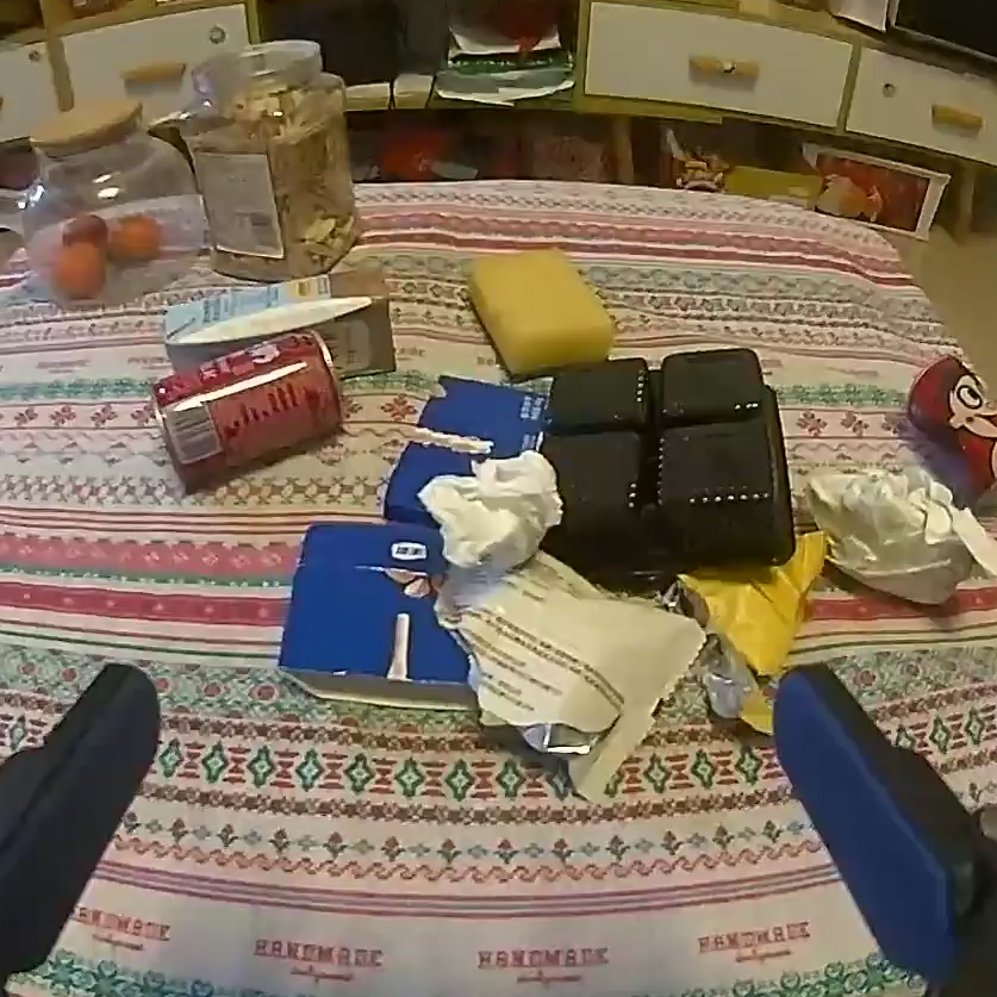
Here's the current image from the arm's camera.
Q1. Would the yellow sponge lead if the yellow wrapper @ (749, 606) and the yellow sponge got reeled in toward the camera together?
A1. no

Q2. If someone at the camera is told to take the leftmost of the two, which do they pick, the yellow sponge or the yellow wrapper?
A2. the yellow sponge

Q3. Subtracting the camera distance of the yellow wrapper from that of the yellow sponge, is the result positive or negative?
A3. positive

Q4. Scanning upward from the bottom edge of the image, which of the yellow wrapper or the yellow sponge do you hit first?
A4. the yellow wrapper

Q5. Suppose the yellow sponge and the yellow wrapper trade spots. Would the yellow sponge then be the one farther left in the image?
A5. no

